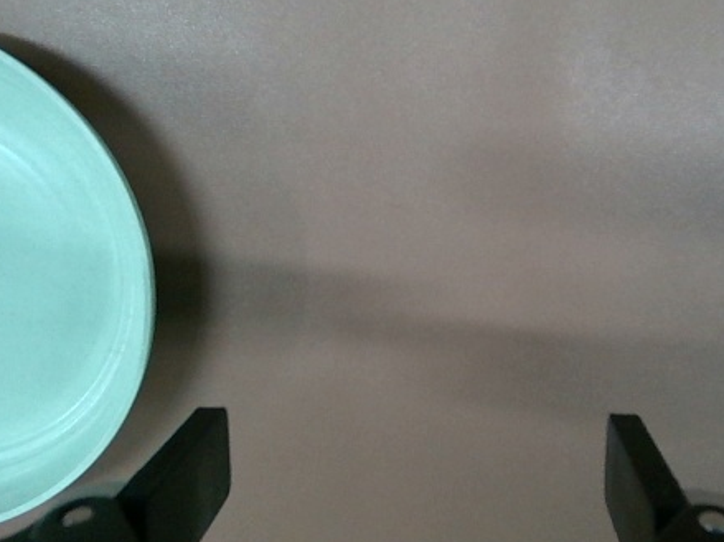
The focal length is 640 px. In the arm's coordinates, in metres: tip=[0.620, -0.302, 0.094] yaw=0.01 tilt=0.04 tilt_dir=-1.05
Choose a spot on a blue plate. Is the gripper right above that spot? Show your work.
Blue plate: pixel (37, 246)
Going straight down, the gripper lands at: (429, 324)
Gap right in the image ≈ -0.155 m
Gap up in the image ≈ 0.038 m
Image right, in the arm's axes = (cos(yaw), sin(yaw)) = (cos(0.01), sin(0.01)) = (1.000, 0.010)
Image up, in the arm's axes = (-sin(yaw), cos(yaw)) = (-0.010, 1.000)
Move = gap right × image right + gap up × image up = -0.155 × (1.000, 0.010) + 0.038 × (-0.010, 1.000) = (-0.155, 0.036) m
Goal = tip + move = (0.620, -0.302) + (-0.155, 0.036) = (0.465, -0.266) m
Distance to move = √((-0.155)² + 0.036²) = 0.159 m
Lined up (within 0.02 m)? 0.159 ≥ 0.02, so no
